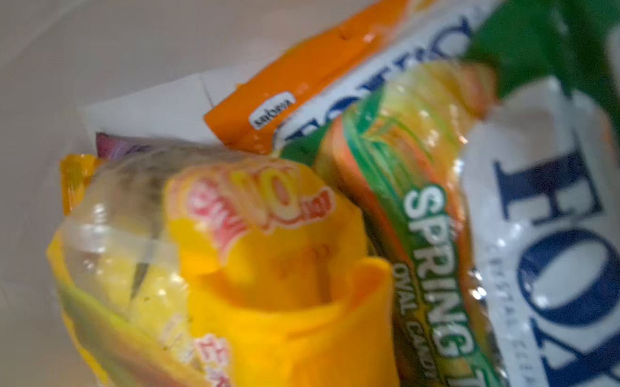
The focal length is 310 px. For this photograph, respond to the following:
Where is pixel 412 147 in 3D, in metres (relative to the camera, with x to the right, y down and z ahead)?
(0.024, -0.010, 0.076)

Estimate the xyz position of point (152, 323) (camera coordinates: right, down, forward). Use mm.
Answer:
(-44, 35, 86)

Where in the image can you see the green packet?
[586, 287]

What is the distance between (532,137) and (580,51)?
15 mm

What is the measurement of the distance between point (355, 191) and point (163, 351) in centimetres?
6.8

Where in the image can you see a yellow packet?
(308, 335)

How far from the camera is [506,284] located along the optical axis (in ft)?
0.22

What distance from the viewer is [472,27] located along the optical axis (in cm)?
7.3

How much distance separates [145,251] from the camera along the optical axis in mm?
89

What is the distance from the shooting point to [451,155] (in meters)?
0.07

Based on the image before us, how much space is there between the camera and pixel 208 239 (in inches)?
2.70

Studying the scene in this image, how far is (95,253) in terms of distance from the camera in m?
0.10

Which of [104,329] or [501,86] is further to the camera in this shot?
[104,329]

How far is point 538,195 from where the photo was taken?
0.06 m

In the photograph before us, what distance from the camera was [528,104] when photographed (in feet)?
0.20

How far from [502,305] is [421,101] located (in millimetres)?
47

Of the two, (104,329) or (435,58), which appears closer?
(435,58)
